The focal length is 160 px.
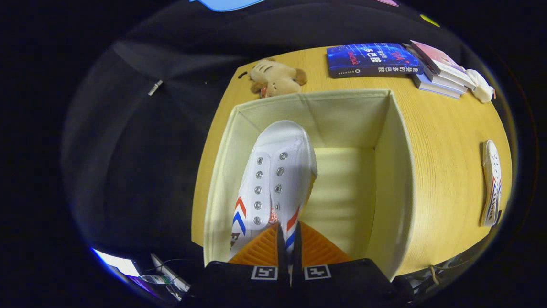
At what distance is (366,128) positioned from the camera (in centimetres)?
19.8

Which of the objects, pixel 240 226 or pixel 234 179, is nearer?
pixel 240 226

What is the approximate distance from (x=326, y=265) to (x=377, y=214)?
199 mm

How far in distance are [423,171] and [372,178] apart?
11.6 cm

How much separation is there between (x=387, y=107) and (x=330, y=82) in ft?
0.93

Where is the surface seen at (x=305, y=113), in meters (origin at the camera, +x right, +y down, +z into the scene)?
(0.040, -0.061, 0.193)

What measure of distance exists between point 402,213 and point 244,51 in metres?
0.84

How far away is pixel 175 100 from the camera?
72.0 cm

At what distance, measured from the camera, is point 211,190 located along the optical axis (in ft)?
0.53

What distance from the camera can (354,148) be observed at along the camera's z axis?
0.27m

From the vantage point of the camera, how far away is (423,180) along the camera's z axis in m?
0.19

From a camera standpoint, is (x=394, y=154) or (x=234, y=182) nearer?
(x=394, y=154)

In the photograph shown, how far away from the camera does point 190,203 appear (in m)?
0.77

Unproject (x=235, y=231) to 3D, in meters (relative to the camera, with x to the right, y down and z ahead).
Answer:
(-0.040, 0.086, 0.134)

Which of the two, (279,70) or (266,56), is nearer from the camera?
(279,70)

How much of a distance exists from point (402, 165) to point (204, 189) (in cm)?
47.6

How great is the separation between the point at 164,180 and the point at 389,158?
2.920ft

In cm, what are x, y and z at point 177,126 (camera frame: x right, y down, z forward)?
(-54.0, -17.8, 74.6)

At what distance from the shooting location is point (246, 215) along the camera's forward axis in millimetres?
140

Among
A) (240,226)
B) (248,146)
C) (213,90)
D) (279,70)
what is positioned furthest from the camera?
(213,90)

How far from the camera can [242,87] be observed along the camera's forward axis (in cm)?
54.6

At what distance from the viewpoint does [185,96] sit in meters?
0.76

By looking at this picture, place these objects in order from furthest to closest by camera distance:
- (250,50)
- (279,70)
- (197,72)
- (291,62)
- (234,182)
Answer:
(197,72) > (250,50) > (291,62) > (279,70) > (234,182)
